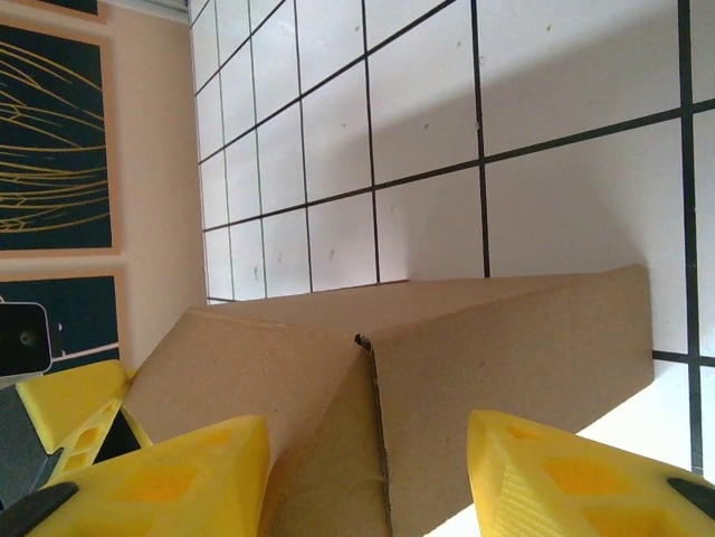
So how far away from us is the spot at pixel 513,141 in this picture? Answer in metres.
Answer:
About 0.237 m.
So how far away from us is the spot at pixel 673,44 in this picture? Answer in metres.
Answer:
About 0.176 m.
So how far away from us is the spot at pixel 227,134 in this picture? Answer in metres.
Answer:
About 0.561 m.
So how far away from us is the box near 503,358 in this picture? Answer in metres.
Answer:
About 0.128 m.
So how far away from us is the spot at pixel 589,156 in this picture? Answer in metres.
Answer:
About 0.206 m.
So how far away from us is the spot at pixel 360,273 in this picture? Answer in metres.
Answer:
About 0.354 m.
